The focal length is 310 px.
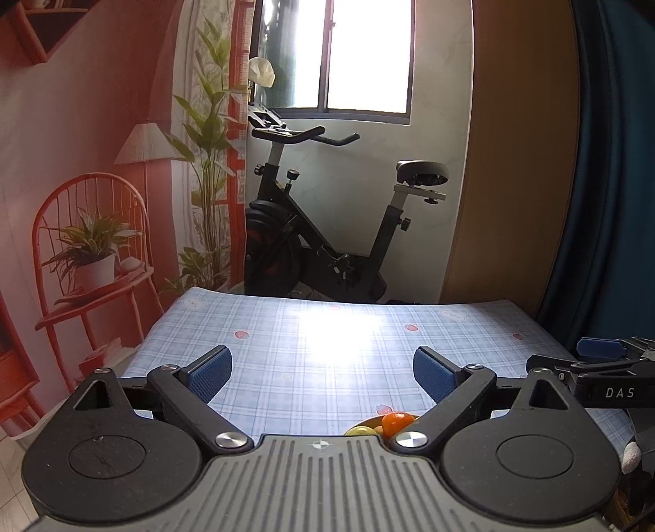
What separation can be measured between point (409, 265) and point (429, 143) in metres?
0.614

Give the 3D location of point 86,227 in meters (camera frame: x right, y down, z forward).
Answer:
(-0.642, -0.137, 0.656)

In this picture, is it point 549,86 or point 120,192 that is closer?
point 549,86

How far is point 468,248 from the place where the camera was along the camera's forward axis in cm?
77.7

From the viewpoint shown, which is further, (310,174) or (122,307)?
(310,174)

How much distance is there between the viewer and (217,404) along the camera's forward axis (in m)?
0.410

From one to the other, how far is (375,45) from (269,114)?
0.717 metres

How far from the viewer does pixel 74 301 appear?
65.8 centimetres

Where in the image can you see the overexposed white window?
(369, 53)

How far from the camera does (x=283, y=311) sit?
0.668 meters

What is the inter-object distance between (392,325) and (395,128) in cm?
102.9

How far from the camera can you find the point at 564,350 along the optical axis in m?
0.543

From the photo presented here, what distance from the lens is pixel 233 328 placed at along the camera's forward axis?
1.947 ft

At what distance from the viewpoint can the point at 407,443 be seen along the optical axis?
5.8 centimetres

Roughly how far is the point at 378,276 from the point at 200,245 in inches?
29.47

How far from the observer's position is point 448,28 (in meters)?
1.031

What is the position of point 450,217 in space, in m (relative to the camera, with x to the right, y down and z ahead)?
(0.615, -0.285, 1.343)

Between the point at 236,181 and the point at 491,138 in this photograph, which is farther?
the point at 236,181
